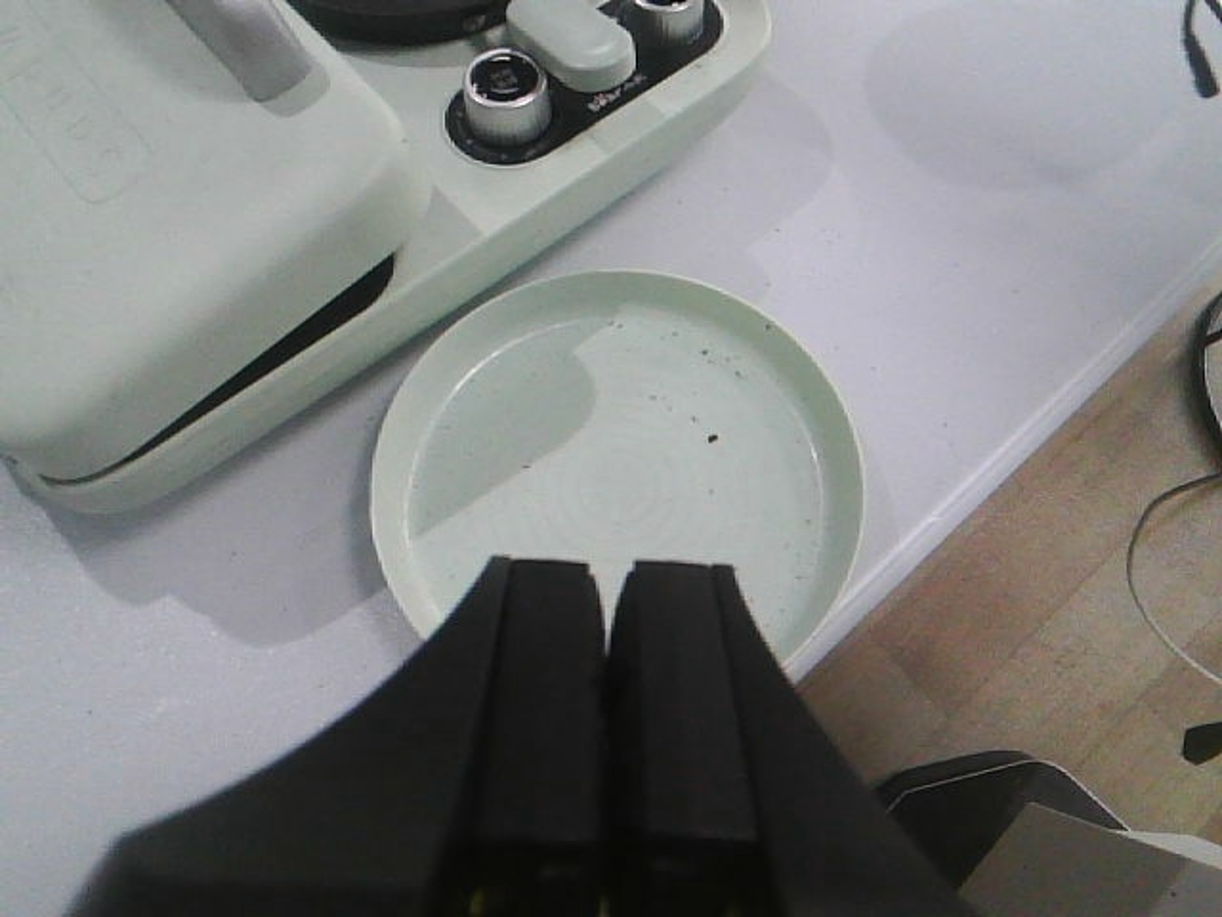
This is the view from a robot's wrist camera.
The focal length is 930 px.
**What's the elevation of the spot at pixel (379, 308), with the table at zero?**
About 5.8 cm.

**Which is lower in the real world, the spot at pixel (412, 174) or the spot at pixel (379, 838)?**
The spot at pixel (412, 174).

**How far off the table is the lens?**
About 34.1 cm.

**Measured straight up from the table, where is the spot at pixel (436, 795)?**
About 26.6 cm.

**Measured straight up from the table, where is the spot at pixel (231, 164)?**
About 11.3 cm.

